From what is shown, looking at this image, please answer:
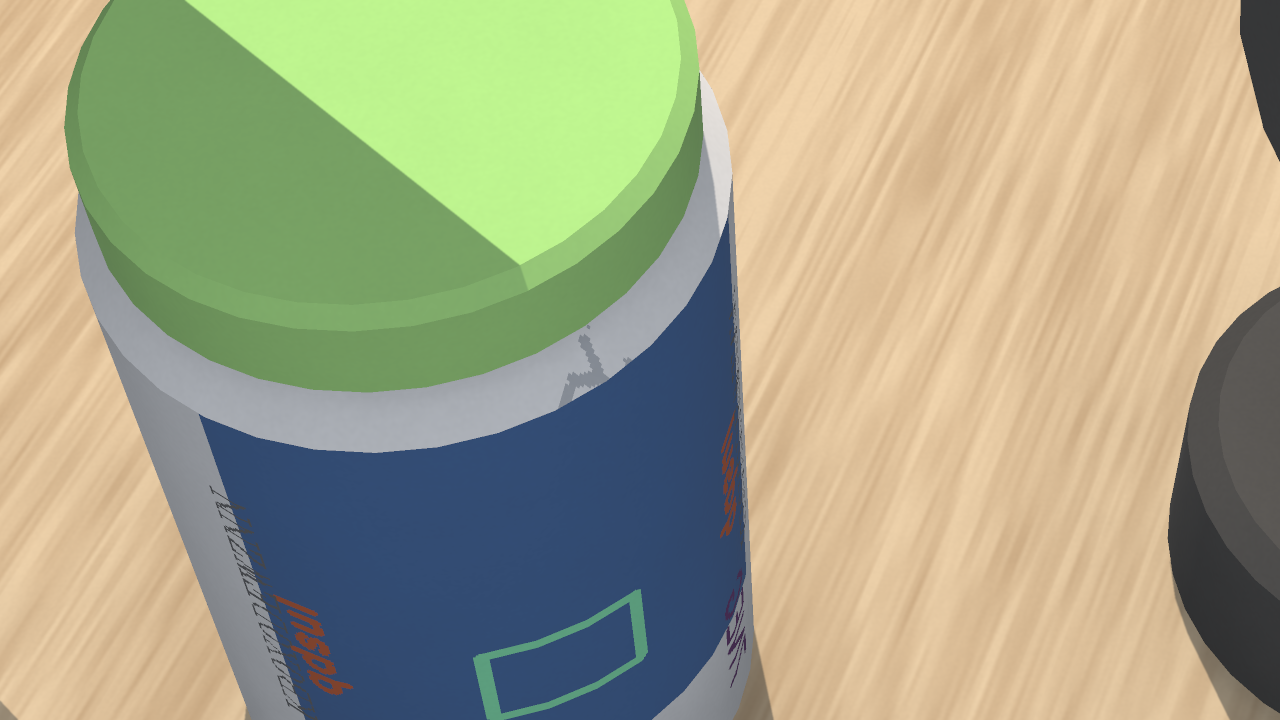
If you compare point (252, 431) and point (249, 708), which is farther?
point (249, 708)

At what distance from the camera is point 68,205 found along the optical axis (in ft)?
1.477

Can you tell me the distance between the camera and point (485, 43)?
28.4 cm

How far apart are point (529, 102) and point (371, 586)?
63 mm

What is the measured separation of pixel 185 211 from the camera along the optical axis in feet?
0.891

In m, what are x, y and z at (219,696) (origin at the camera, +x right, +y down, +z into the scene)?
(-0.065, 0.052, 0.387)

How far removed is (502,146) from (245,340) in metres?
0.035

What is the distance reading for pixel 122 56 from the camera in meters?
0.286

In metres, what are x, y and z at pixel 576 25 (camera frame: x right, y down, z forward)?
(-0.007, -0.038, 0.285)

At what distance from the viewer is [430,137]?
10.86 inches

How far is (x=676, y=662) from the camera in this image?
33.8cm

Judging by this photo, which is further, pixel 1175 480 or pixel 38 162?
pixel 38 162

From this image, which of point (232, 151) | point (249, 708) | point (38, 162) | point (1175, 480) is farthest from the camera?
point (38, 162)

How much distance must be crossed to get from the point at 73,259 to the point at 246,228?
0.599ft

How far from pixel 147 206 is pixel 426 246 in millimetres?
32

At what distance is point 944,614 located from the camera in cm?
38.8

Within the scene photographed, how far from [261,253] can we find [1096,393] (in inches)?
7.33

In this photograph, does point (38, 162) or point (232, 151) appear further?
point (38, 162)

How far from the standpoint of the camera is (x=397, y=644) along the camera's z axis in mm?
310

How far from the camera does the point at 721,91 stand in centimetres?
45.7

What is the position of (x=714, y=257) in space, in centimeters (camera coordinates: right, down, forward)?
(0.9, -1.2, 28.9)

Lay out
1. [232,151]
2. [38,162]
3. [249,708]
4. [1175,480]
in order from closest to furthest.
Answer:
[232,151]
[249,708]
[1175,480]
[38,162]

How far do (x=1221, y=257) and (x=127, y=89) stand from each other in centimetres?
21.4
